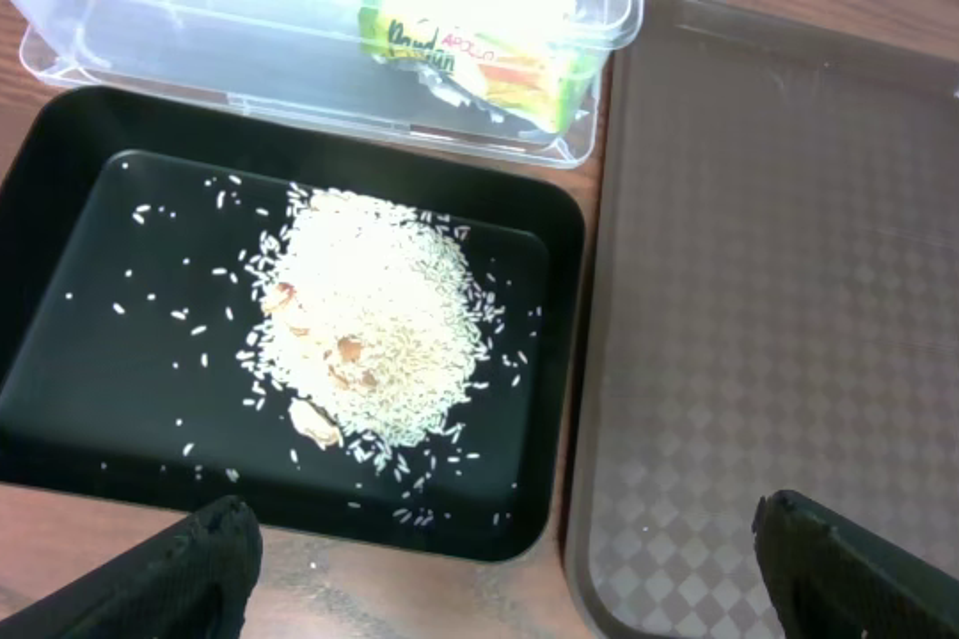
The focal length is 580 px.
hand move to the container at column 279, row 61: left 0.120 m, up 0.062 m, forward 0.267 m
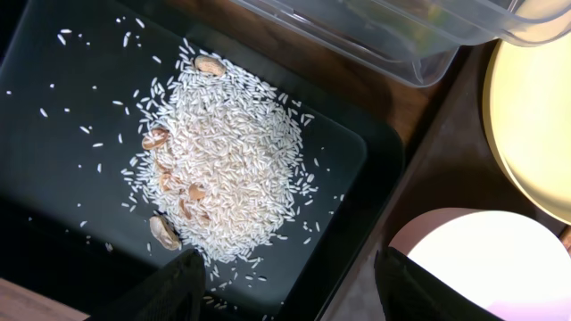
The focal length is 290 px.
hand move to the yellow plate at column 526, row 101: right 0.171 m, up 0.021 m, forward 0.133 m
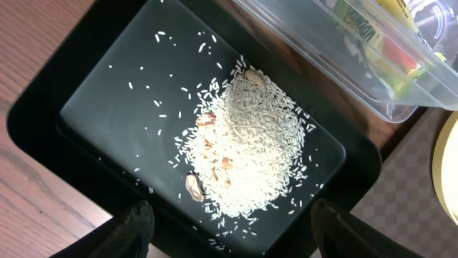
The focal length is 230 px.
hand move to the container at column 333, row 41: right 0.092 m, up 0.052 m, forward 0.149 m
